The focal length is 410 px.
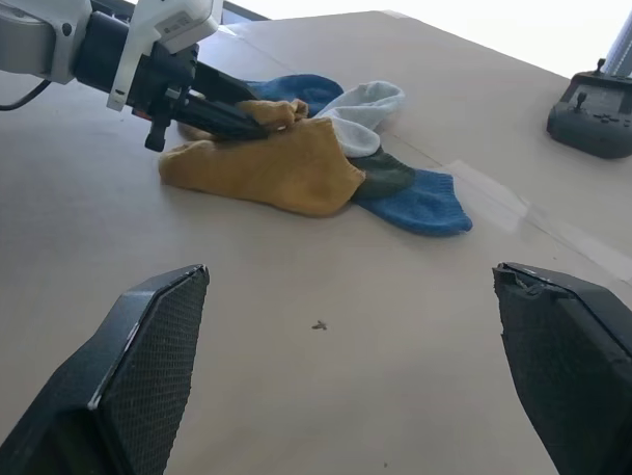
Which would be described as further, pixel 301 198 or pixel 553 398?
pixel 301 198

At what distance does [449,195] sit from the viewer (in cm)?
33.8

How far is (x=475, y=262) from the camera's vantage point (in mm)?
296

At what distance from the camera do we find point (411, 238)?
30.9 cm

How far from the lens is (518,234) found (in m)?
0.325

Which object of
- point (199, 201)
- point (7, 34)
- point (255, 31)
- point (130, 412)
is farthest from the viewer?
point (255, 31)

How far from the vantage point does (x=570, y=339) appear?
2.74 inches

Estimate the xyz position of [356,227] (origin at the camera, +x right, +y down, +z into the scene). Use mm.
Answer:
(31, -8, 314)

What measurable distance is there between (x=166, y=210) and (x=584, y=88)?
532 mm

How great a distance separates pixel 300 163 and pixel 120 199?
0.464ft

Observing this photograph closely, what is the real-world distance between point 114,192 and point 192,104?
9.3cm

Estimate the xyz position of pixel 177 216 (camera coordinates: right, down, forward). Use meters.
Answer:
(-0.103, -0.015, 0.302)

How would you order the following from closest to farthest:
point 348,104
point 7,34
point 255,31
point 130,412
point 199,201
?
point 130,412, point 7,34, point 199,201, point 348,104, point 255,31

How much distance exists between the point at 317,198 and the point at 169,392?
25.1 cm

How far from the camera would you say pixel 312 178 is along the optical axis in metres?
0.322

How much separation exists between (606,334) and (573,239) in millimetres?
309

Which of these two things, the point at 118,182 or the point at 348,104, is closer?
the point at 118,182

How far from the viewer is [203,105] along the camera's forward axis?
0.997 ft

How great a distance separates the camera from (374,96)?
0.455 metres

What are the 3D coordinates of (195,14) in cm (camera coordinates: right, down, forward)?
(-7.5, -13.9, 24.9)

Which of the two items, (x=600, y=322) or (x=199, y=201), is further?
(x=199, y=201)

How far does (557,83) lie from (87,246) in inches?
26.30

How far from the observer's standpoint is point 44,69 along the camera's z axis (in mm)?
263
